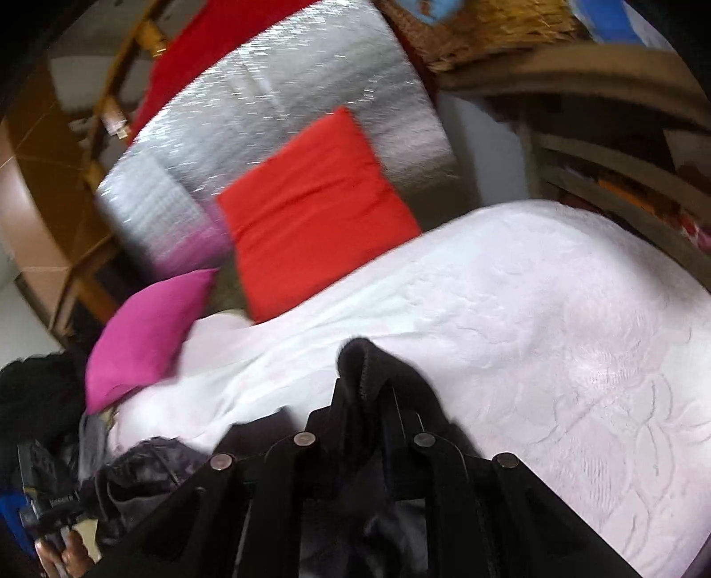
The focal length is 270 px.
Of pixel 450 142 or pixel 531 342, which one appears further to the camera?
pixel 450 142

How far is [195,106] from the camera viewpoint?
1.453 feet

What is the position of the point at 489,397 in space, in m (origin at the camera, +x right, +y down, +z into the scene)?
(0.104, 0.068, 0.195)

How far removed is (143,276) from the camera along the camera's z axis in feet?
2.396

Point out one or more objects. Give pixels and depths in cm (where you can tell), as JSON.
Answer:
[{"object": "bed cover", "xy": [533, 311], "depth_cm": 22.9}, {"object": "jacket", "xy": [360, 356]}]

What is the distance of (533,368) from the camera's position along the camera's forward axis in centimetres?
19.1

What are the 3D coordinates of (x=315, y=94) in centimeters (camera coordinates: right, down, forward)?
(-10.4, -51.3, 48.3)

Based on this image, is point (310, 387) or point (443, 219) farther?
point (443, 219)

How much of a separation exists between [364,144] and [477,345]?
19.45 inches

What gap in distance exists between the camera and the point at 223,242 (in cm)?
71.6

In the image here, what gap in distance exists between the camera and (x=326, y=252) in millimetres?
502

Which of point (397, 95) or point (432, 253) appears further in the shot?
point (397, 95)

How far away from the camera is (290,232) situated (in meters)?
0.526

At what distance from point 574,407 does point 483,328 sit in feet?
0.399

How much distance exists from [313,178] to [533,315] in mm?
480

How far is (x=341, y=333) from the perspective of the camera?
350 millimetres

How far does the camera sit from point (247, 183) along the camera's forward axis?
57.3cm

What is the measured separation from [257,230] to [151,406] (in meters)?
0.440
